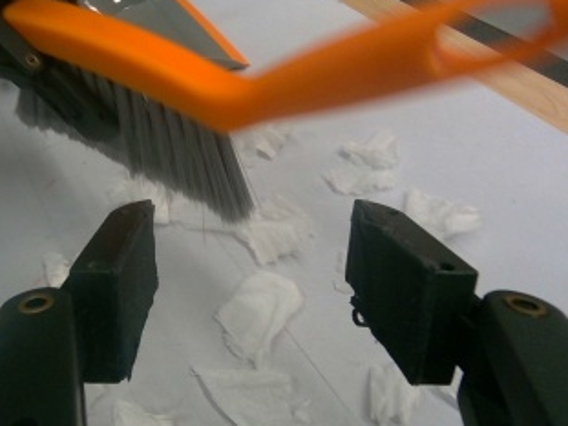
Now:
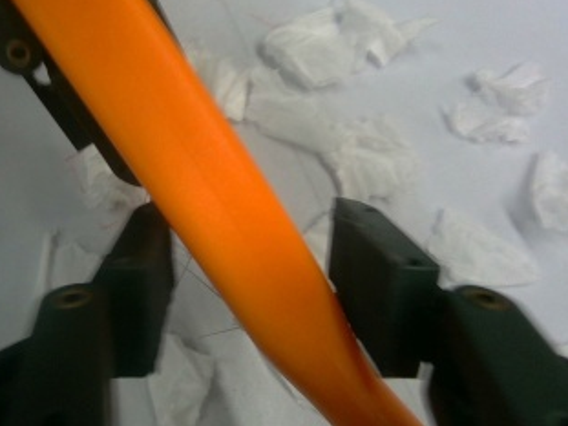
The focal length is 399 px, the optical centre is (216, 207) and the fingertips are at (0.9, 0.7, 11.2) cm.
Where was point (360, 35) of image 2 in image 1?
[246, 140]
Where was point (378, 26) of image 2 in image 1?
[260, 131]
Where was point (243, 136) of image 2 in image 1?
[173, 234]
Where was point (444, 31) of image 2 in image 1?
[315, 122]
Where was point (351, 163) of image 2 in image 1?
[259, 234]
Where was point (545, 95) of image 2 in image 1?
[398, 150]
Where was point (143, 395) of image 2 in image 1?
out of view
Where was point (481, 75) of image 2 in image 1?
[347, 146]
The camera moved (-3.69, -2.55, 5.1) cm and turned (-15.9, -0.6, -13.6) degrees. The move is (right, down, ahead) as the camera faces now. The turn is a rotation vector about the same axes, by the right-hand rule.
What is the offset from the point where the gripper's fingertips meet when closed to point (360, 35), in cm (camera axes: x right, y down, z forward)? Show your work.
Same point in image 1: (246, 140)
Lens distortion: small
With the camera's turn undone = (246, 140) rotated by (15.9, 0.6, 13.6) degrees = (283, 29)
Shift in x = 283 - 360 = -77 px
Pixels from centre = 283 - 216 = 67 px
Depth = (focal length × move right - pixels from centre × move ahead) / shift = (399 × (-3.69) - 67 × 5.1) / (-77) = (-1472.31 - 341.7) / (-77) = -1814.01 / (-77) = 23.6 cm
Right of the camera = (x - centre x) × depth / focal length = (360 - 216) × 23.6 / 399 = 8.5 cm
Down from the camera = (y - centre y) × depth / focal length = (35 - 207) × 23.6 / 399 = -10.2 cm
Offset = (right, down, depth) - fingertips = (8.5, -10.2, 23.6) - (0.9, 0.7, 11.2) = (7.6, -10.9, 12.4) cm
If I closed now, would that point be between the fingertips? no
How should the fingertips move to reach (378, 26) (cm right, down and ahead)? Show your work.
Same point in image 1: (260, 131)
Lens distortion: small
With the camera's turn undone = (260, 131) rotated by (15.9, 0.6, 13.6) degrees = (301, 22)
Shift in x = 301 - 378 = -77 px
Pixels from centre = 301 - 216 = 85 px
Depth = (focal length × move right - pixels from centre × move ahead) / shift = (399 × (-3.69) - 85 × 5.1) / (-77) = (-1472.31 - 433.5) / (-77) = -1905.81 / (-77) = 24.8 cm
Right of the camera ≈ 10.2 cm
Down from the camera ≈ -11.3 cm
Offset = (right, down, depth) - fingertips = (10.2, -11.3, 24.8) - (0.9, 0.7, 11.2) = (9.3, -12.0, 13.6) cm
If I closed now, would that point be between the fingertips? no
